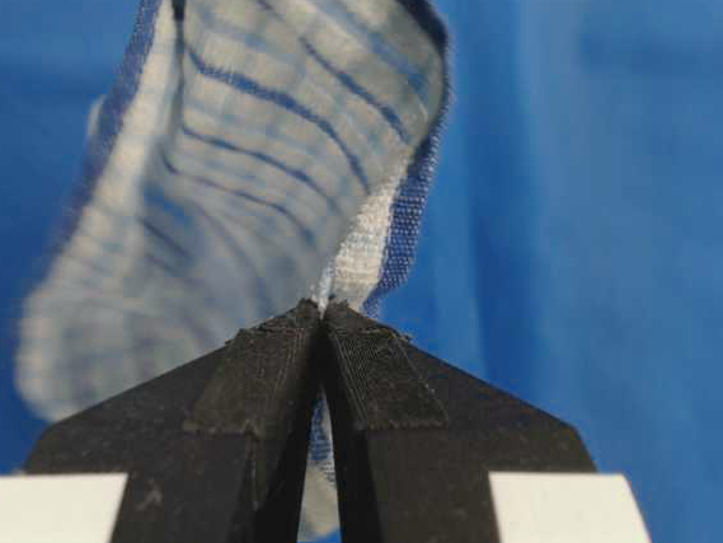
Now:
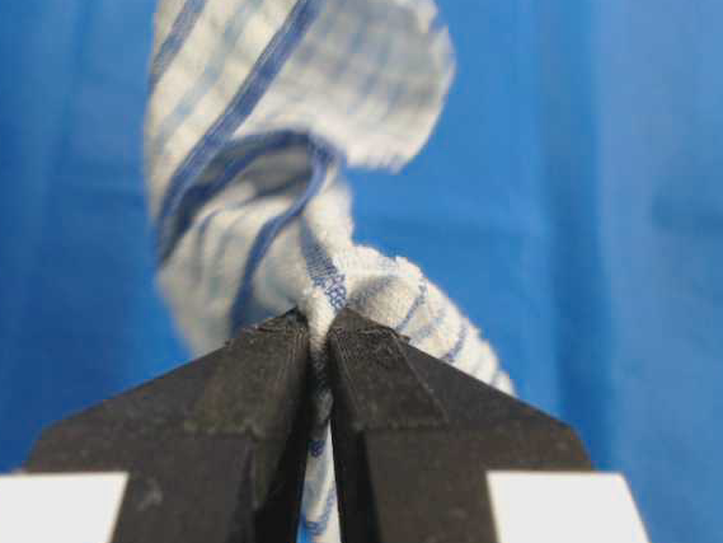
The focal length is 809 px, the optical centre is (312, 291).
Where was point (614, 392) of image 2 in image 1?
[541, 267]
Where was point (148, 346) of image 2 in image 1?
out of view
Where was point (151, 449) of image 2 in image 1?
on the gripper
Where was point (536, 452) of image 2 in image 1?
on the gripper
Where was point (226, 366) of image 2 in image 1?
on the gripper
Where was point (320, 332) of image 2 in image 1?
moved
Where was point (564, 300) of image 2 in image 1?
[484, 167]
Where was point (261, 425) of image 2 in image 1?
on the gripper
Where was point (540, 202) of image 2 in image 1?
[454, 58]
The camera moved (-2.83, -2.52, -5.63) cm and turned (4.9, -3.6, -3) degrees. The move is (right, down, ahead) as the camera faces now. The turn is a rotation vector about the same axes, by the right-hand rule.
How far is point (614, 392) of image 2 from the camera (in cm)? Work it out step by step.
Match in image 1: (541, 267)
Lens distortion: small
With the camera's turn undone = (541, 267) rotated by (-4.9, 3.6, 3) degrees = (597, 350)
Disparity in y = 350 - 392 = -42 px
Pixels from centre = 350 - 291 = 59 px
Depth = (focal length · move down - pixels from centre · move ahead) / disparity = (809 · (-2.52) - 59 · (-5.63)) / (-42) = (-2038.68 - (-332.17)) / (-42) = -1706.51 / (-42) = 40.6 cm
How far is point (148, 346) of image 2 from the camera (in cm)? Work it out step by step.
Match in image 1: out of view, so can't triangulate
Depth ≈ 41.4 cm
